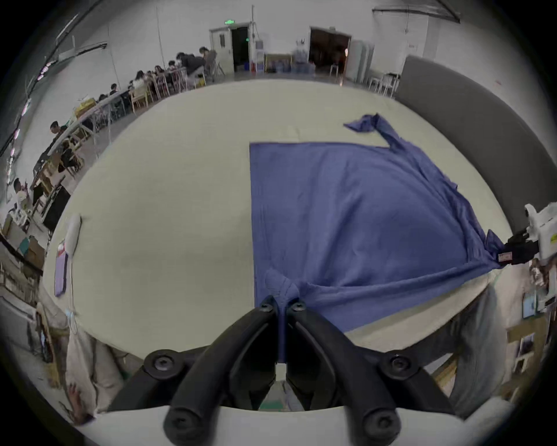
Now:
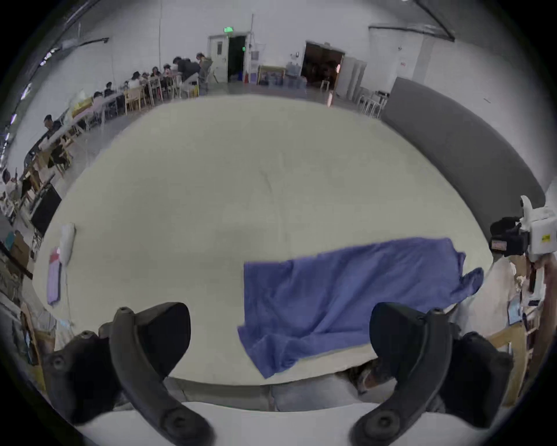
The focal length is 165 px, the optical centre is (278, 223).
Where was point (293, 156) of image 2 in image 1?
[306, 132]
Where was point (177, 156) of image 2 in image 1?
[182, 140]
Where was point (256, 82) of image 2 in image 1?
[263, 70]
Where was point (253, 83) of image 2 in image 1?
[261, 71]
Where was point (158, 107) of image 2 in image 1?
[165, 100]
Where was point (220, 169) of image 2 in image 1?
[228, 148]
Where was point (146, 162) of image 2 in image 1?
[151, 150]
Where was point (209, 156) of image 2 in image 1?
[215, 137]
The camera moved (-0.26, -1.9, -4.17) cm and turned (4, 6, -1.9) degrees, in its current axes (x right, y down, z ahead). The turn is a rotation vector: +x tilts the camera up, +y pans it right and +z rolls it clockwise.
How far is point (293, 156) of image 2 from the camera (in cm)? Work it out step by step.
Same point in image 1: (306, 132)
Lens distortion: too large to triangulate
Depth by eye ≈ 47.1 cm
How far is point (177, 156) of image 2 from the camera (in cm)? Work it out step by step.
Same point in image 1: (182, 140)
Lens distortion: too large to triangulate
Depth by eye ≈ 42.5 cm
